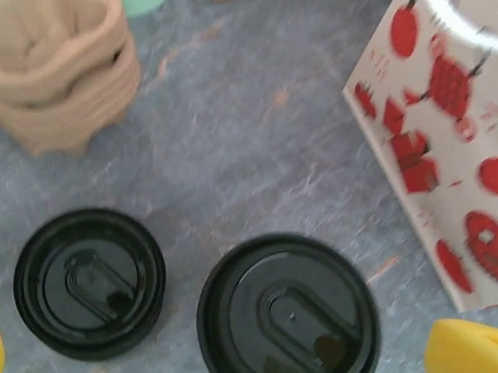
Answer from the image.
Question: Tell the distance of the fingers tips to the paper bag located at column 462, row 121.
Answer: 236 millimeters.

